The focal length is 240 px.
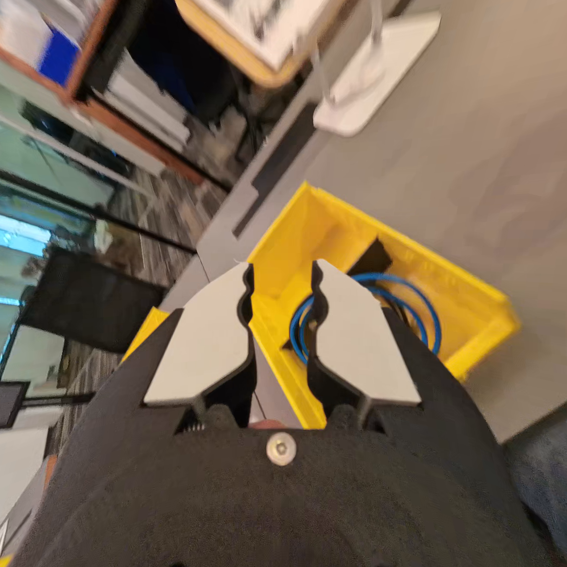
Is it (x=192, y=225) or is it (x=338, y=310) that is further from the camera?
(x=192, y=225)

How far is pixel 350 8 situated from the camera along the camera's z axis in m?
1.821

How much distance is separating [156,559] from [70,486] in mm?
25

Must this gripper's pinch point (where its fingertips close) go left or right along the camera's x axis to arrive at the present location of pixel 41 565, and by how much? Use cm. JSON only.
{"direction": "left", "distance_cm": 3.7}

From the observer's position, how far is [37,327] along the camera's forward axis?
3.434 feet

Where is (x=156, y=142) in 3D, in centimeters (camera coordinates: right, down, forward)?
(-89.7, -99.8, 168.7)

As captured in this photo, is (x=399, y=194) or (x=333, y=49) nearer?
(x=399, y=194)

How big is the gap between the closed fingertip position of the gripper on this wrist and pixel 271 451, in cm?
10.4

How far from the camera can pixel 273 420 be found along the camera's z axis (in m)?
0.386

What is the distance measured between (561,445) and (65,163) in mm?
6783

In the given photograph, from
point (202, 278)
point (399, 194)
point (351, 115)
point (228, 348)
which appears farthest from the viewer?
point (202, 278)

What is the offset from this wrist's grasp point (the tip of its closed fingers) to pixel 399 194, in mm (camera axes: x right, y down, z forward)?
(179, -126, 224)

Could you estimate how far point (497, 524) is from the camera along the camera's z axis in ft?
0.138

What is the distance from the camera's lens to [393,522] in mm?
40

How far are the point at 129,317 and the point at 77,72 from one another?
1.170 m

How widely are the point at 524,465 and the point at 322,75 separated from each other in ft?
2.037

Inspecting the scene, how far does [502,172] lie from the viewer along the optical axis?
0.945 ft

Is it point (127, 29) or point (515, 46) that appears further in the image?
point (127, 29)

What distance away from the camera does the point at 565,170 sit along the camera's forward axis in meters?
0.251

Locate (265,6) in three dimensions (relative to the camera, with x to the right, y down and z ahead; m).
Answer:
(-0.028, -0.422, 0.362)

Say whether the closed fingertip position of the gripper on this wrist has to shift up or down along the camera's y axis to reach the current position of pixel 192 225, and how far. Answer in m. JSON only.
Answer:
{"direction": "up", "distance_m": 0.611}

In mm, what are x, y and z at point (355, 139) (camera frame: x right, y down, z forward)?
(139, -277, 459)

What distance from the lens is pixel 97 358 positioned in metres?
3.391

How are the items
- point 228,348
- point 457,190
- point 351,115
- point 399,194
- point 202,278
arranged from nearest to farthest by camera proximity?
point 228,348
point 457,190
point 399,194
point 351,115
point 202,278

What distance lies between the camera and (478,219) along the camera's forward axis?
289mm

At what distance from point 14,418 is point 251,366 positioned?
173.1cm

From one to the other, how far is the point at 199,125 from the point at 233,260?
12.565 feet
